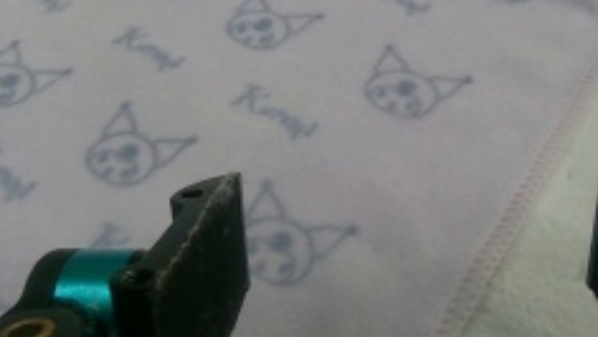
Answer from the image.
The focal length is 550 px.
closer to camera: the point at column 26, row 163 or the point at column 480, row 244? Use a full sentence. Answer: In this photo, of the point at column 26, row 163 and the point at column 480, row 244, the one closer to the camera is the point at column 480, row 244.
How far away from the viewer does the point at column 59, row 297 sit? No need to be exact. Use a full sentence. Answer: The depth of the point at column 59, row 297 is 8 cm.
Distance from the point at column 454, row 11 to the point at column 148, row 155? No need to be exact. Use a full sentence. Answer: A straight line from the point at column 148, row 155 to the point at column 454, row 11 would be 11 cm long.
